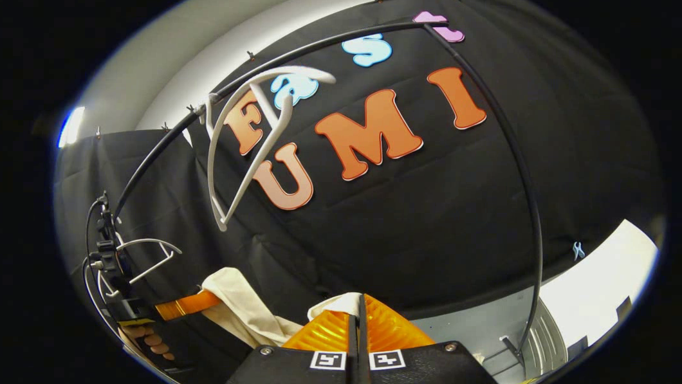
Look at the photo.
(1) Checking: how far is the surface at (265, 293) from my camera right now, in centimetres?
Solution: 91.6 cm
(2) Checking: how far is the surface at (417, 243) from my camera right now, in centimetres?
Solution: 79.7 cm
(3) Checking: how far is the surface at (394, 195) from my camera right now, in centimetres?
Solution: 76.7 cm
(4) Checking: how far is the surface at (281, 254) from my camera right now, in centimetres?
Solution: 95.1 cm
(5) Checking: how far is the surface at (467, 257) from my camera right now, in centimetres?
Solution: 75.5 cm
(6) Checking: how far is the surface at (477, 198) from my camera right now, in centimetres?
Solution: 68.1 cm
